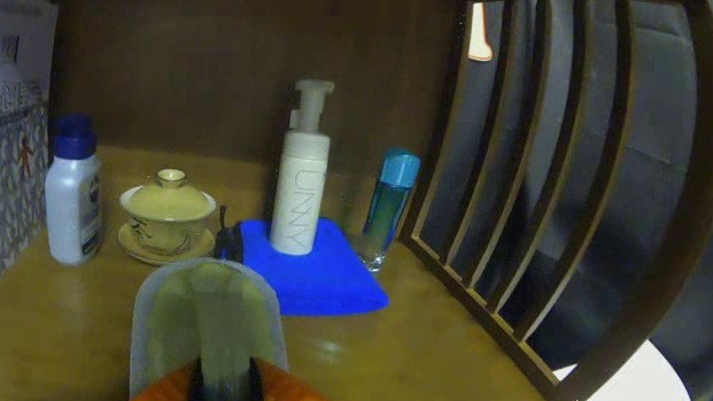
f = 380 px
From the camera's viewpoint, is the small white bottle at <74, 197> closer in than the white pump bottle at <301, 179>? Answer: yes
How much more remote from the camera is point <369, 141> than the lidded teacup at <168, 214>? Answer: My estimate is 17.1 cm.
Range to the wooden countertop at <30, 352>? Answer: I'd estimate 14.1 cm.
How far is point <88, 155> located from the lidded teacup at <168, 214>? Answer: I get 8.0 cm.
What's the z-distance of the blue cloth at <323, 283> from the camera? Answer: It's roughly 29.8 cm from the lens.
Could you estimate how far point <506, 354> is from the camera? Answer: Close to 29.0 cm.
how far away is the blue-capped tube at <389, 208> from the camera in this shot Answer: I'd say 35.5 cm.
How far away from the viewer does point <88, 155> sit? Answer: Depth: 21.8 cm.
